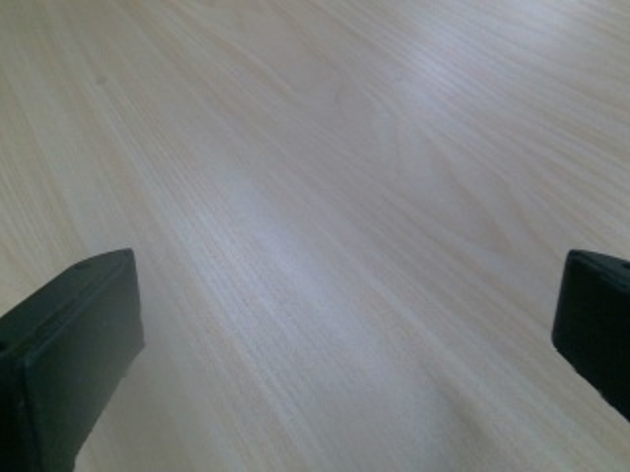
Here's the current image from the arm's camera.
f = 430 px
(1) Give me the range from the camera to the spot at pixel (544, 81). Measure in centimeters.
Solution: I'd estimate 22.0 centimeters.
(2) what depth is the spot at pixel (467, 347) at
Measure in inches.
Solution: 5.6 inches from the camera.
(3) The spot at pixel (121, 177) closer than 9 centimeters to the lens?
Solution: no
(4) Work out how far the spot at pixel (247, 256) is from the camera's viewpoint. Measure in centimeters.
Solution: Roughly 16.3 centimeters from the viewpoint.
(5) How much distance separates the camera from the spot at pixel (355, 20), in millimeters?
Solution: It's roughly 256 millimeters from the lens.
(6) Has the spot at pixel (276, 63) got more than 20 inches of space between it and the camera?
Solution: no
